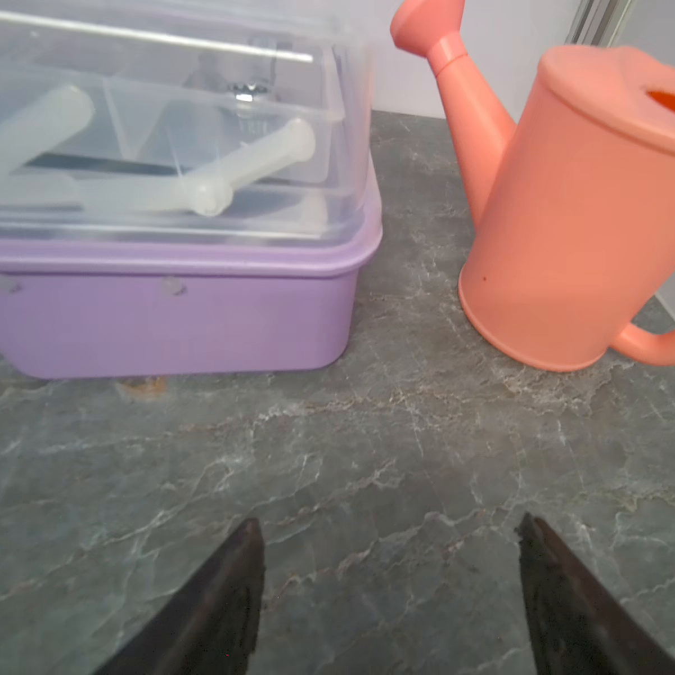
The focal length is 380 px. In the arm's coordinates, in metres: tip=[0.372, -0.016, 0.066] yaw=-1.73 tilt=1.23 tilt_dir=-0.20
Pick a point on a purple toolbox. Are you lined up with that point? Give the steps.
Purple toolbox: pixel (127, 293)
Where the gripper would land, going straight down: (369, 595)
Offset right in the picture ≈ -0.093 m
Offset up in the picture ≈ 0.068 m
Picture right, in the arm's axes = (cos(yaw), sin(yaw)) = (cos(-1.73), sin(-1.73)) = (-0.159, -0.987)
Picture up, in the arm's axes = (-sin(yaw), cos(yaw)) = (0.987, -0.159)
Move = offset right × picture right + offset up × picture up = -0.093 × (-0.159, -0.987) + 0.068 × (0.987, -0.159) = (0.082, 0.081) m
New position = tip + move = (0.372, -0.016) + (0.082, 0.081) = (0.454, 0.065) m
Length of the move = √(0.082² + 0.081²) = 0.115 m
Lined up (within 0.02 m)? 0.115 ≥ 0.02, so no
